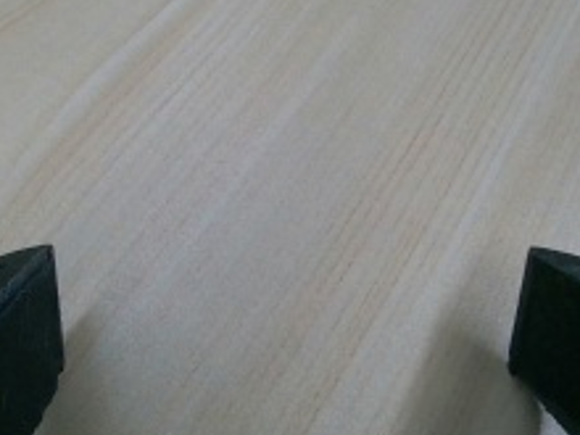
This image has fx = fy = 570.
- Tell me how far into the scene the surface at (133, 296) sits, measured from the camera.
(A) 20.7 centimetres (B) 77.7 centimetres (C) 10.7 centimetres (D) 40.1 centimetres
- (C) 10.7 centimetres
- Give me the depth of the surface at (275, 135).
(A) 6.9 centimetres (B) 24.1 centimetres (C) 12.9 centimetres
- (C) 12.9 centimetres
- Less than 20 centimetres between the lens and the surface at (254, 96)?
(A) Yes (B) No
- (A) Yes
